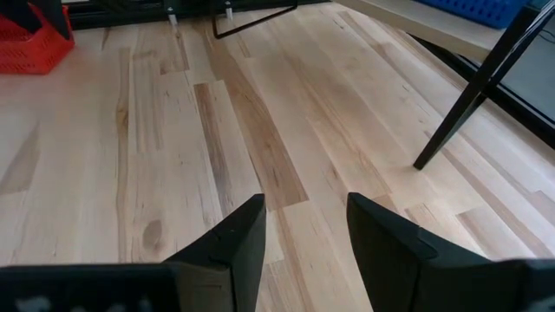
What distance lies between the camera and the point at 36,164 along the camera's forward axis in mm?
308

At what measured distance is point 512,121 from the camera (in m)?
0.382

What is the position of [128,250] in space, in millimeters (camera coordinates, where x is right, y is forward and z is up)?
(-138, 250, -83)

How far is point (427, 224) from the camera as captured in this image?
27.7cm

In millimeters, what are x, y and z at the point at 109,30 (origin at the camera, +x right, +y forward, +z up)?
(-312, 503, 228)

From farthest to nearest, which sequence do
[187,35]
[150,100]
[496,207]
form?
1. [187,35]
2. [150,100]
3. [496,207]

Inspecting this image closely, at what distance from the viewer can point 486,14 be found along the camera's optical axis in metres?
0.227

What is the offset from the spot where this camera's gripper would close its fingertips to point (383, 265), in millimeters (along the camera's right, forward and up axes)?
(17, -33, -11)

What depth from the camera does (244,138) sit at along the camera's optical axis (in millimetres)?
345

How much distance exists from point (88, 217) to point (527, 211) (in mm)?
443

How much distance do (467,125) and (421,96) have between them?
7.4 centimetres

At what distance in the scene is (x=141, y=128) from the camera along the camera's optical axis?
13.71 inches

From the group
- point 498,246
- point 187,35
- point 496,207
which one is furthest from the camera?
point 187,35

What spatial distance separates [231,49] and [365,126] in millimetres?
264

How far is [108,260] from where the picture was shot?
9.59 inches

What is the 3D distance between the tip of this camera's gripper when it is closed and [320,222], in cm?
17.4

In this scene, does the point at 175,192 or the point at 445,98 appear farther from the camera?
the point at 445,98

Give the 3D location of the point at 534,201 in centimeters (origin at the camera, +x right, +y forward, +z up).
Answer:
(26.9, 29.9, -4.7)

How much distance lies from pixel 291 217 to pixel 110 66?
374 millimetres

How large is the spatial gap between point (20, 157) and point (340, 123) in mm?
375

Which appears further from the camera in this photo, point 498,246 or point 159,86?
point 159,86

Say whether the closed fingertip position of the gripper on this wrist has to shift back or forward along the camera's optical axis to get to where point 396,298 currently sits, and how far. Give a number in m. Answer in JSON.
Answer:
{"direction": "back", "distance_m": 0.039}

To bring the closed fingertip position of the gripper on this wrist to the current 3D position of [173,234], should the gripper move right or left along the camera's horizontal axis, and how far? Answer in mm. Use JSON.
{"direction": "left", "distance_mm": 113}

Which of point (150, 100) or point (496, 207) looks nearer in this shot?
point (496, 207)

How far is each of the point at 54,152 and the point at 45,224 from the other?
0.316 feet

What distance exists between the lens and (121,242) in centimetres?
25.4

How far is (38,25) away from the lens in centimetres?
38.2
